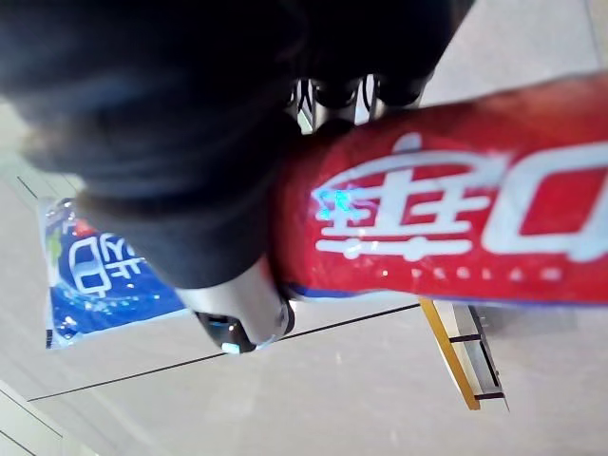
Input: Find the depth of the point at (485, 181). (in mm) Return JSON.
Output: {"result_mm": 53}
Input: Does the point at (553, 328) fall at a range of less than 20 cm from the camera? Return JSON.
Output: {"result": false}
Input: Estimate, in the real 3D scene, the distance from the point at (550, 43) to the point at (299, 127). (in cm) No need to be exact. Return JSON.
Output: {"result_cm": 33}
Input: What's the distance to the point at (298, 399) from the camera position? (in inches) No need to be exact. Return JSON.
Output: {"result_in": 26}
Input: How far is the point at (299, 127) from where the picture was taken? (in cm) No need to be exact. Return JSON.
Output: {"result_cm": 8}
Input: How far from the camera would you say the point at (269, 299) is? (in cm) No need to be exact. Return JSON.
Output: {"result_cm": 9}
